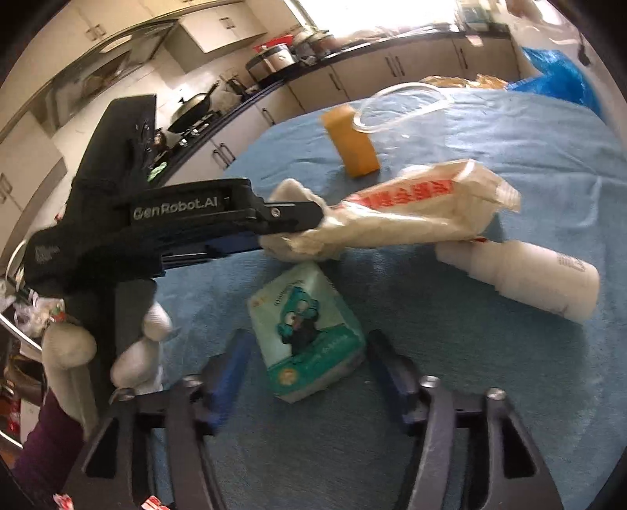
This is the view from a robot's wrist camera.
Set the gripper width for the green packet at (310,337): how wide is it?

The estimated width of the green packet at (310,337) is 5.4 cm.

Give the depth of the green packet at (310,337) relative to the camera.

The range from the camera to the green packet at (310,337) is 12.1 cm.

